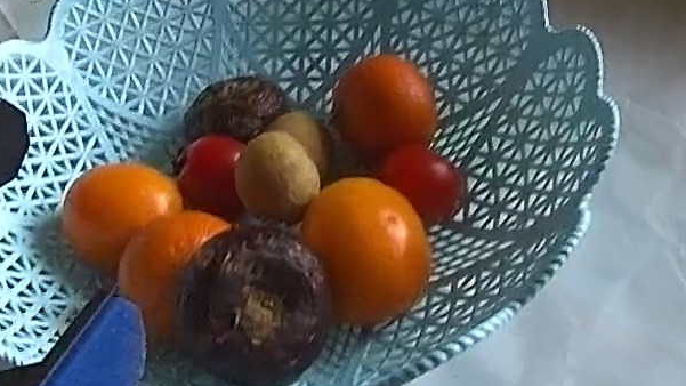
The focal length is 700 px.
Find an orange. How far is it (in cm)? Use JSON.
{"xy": [363, 226], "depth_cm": 18.7}
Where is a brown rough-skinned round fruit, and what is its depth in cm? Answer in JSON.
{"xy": [256, 319], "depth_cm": 15.9}
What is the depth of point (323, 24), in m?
0.289
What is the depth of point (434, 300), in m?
0.190
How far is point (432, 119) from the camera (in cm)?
23.5
